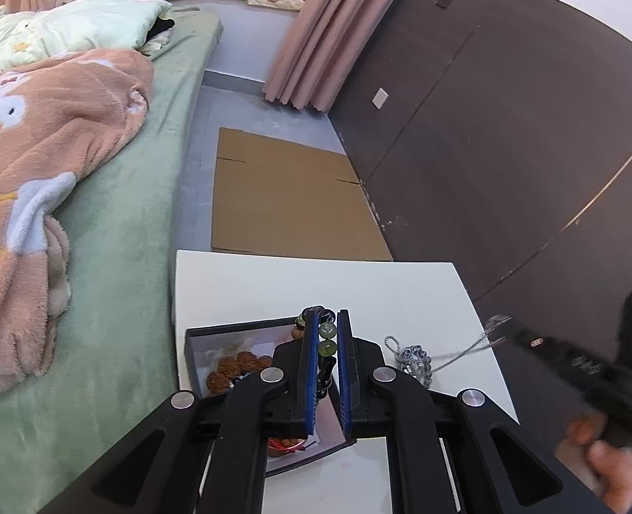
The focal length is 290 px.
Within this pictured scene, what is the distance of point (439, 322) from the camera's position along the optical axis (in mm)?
389

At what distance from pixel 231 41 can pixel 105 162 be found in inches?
54.58

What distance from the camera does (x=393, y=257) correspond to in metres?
1.15

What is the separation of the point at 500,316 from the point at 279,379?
0.85m

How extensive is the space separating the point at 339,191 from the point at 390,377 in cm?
124.4

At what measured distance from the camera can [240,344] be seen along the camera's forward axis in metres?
0.23

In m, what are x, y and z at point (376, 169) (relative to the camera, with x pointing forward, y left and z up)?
(1.276, -0.279, 0.406)

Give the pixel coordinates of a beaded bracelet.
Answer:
(326, 340)

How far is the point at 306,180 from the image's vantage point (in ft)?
3.99

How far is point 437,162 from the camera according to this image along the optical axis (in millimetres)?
955

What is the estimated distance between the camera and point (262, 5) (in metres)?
1.06

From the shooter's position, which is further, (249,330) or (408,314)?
(408,314)

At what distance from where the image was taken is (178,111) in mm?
444

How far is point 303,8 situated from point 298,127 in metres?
0.68

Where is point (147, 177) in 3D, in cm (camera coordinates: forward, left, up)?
(32.9, 22.5, 10.3)

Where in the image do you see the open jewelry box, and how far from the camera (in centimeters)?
(212, 335), 20.4 centimeters

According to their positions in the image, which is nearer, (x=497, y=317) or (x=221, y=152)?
(x=497, y=317)

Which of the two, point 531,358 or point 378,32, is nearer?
point 531,358

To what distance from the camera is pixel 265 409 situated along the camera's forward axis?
6.7 centimetres
